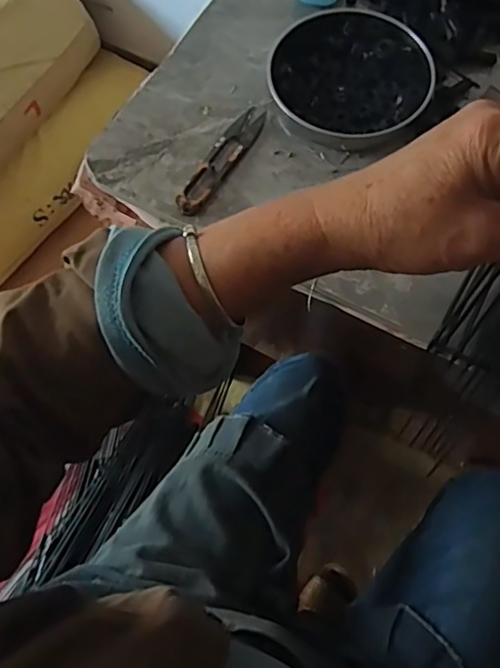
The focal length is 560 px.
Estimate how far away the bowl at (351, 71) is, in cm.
48.3
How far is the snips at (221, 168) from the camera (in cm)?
46.3
